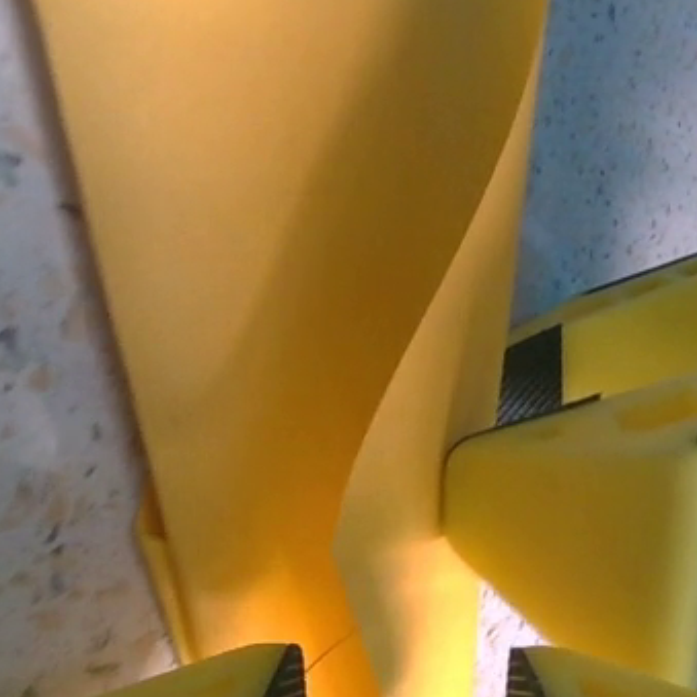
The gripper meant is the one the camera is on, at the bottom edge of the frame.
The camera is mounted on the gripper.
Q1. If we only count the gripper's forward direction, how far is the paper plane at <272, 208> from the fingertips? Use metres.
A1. 0.030 m

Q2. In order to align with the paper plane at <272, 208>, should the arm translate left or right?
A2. Left

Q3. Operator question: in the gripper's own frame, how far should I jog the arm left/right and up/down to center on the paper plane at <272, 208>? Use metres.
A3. 0.017 m left / 0.048 m up

